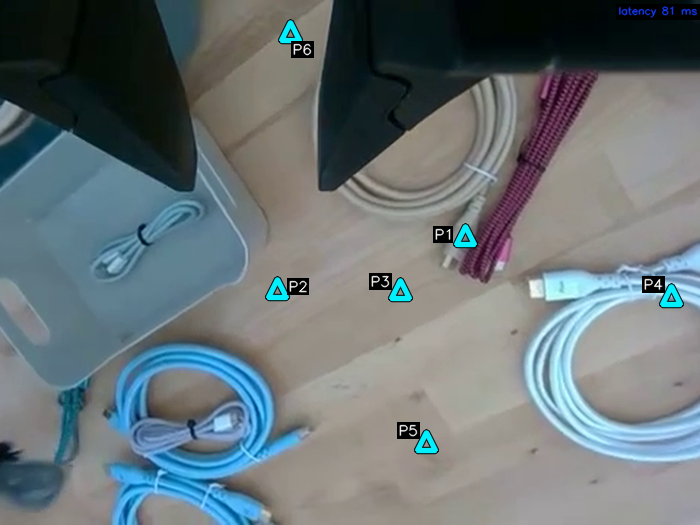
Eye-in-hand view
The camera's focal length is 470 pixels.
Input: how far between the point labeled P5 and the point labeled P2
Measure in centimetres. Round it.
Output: 18 centimetres
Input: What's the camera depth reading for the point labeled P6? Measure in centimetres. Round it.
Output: 33 centimetres
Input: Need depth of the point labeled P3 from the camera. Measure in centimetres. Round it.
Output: 37 centimetres
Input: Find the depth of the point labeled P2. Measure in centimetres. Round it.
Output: 38 centimetres
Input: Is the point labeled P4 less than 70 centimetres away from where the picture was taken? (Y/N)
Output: Y
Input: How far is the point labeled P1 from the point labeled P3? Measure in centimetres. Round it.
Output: 6 centimetres
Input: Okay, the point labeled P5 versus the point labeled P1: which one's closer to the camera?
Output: The point labeled P1
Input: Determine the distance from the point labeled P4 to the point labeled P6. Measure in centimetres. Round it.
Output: 31 centimetres
